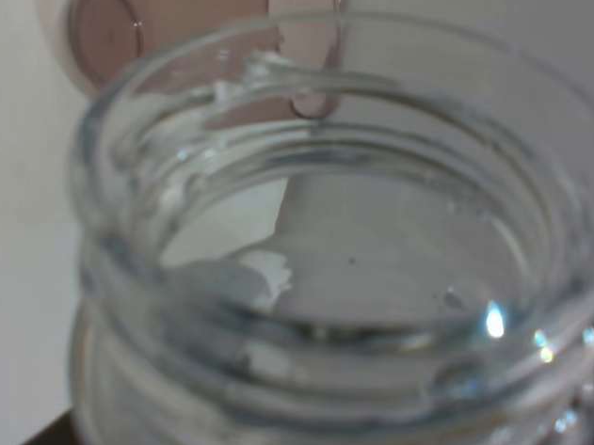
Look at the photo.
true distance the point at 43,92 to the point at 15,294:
0.091 m.
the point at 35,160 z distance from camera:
0.259 m.
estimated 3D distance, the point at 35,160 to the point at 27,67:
0.040 m.
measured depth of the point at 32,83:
0.251 m.
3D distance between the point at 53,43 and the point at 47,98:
0.025 m.
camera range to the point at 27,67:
0.248 m.
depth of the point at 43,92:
0.256 m.
